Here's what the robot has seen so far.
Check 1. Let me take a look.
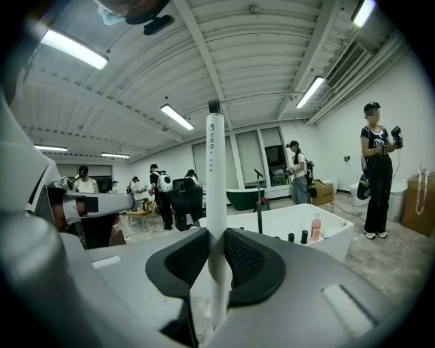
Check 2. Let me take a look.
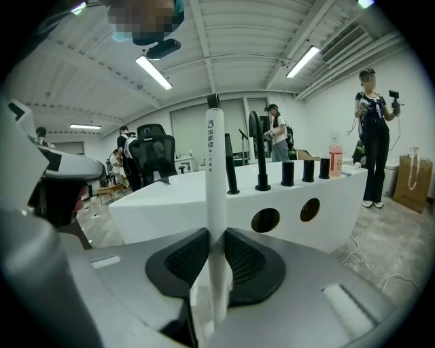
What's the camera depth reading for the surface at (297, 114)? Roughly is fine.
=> The depth at the surface at (297, 114) is 2.7 m.
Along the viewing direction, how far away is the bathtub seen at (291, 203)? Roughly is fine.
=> The bathtub seen at (291, 203) is at a depth of 0.3 m.
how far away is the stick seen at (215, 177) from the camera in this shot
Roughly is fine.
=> The depth at the stick seen at (215, 177) is 0.1 m.
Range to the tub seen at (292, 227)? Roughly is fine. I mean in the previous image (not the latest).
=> The camera is separated from the tub seen at (292, 227) by 0.7 m.
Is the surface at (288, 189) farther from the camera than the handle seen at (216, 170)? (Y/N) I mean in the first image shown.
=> Y.
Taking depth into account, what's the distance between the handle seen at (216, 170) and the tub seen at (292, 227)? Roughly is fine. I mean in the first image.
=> Taking depth into account, the handle seen at (216, 170) and the tub seen at (292, 227) are 1.0 m apart.
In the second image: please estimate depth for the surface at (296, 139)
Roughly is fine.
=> The range from the camera to the surface at (296, 139) is 2.9 m.
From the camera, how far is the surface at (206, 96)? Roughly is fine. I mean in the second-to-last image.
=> From the lens, the surface at (206, 96) is about 1.9 m away.
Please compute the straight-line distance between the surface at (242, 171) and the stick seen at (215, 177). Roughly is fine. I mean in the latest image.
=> The distance from the surface at (242, 171) to the stick seen at (215, 177) is 0.8 m.
